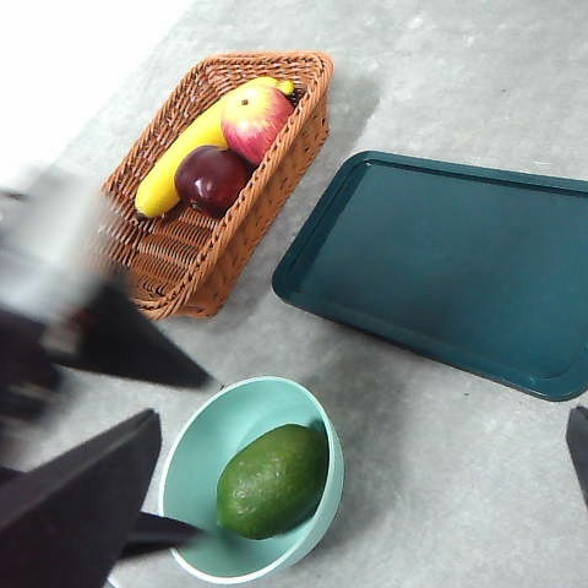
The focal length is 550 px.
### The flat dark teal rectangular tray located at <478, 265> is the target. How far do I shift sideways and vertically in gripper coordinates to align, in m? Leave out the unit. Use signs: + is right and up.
+0.084, -0.055

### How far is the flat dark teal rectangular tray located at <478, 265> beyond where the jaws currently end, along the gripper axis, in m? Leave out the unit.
0.279

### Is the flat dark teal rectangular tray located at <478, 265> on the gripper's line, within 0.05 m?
No.

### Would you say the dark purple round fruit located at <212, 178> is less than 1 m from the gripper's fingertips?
Yes.

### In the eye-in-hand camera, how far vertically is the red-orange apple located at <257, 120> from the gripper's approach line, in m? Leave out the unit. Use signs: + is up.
+0.036

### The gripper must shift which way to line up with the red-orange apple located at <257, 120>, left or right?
left

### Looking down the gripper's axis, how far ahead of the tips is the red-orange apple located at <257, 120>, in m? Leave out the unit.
0.412

